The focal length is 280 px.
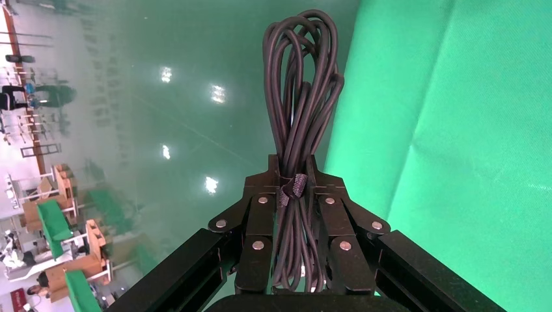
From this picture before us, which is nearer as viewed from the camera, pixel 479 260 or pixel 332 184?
pixel 332 184

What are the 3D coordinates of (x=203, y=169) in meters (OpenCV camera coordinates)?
(-0.181, 0.026, 0.702)

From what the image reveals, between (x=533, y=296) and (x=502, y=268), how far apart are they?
0.116 ft

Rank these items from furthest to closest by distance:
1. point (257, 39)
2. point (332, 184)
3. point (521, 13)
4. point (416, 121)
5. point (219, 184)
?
point (219, 184), point (257, 39), point (416, 121), point (521, 13), point (332, 184)

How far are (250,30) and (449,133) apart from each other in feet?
1.122

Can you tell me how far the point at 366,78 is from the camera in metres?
0.368

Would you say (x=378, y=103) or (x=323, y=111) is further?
(x=378, y=103)

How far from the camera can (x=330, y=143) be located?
1.406 ft

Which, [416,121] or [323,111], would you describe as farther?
[416,121]

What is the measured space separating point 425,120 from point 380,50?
0.335 feet

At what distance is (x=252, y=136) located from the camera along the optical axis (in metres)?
0.541

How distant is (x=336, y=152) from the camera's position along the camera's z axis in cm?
42.5

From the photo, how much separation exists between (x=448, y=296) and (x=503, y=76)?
0.296m

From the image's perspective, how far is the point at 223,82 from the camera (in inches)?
21.97

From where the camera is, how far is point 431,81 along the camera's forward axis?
321 mm

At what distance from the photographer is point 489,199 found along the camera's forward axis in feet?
1.031

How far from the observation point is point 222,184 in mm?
657

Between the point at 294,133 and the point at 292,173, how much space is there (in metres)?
0.022

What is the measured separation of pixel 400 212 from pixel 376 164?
0.072 m

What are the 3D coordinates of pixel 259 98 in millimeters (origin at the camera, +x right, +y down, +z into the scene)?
(-31, -108, 503)

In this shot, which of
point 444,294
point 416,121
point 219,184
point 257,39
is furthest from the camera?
point 219,184

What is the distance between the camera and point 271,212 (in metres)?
0.113

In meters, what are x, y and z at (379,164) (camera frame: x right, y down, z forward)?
(0.140, 0.007, 0.387)
